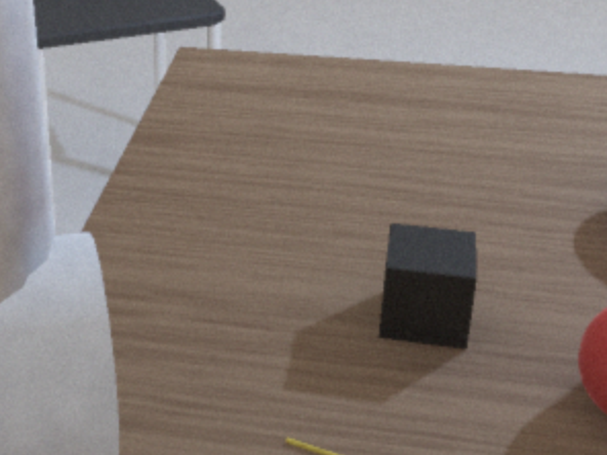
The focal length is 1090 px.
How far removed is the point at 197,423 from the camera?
685 millimetres

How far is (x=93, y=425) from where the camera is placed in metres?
0.420

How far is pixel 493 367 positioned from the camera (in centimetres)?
75.2

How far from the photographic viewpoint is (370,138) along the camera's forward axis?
3.399 ft

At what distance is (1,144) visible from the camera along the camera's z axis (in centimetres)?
40.5

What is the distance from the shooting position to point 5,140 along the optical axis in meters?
0.406

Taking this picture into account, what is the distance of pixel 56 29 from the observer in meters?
2.103
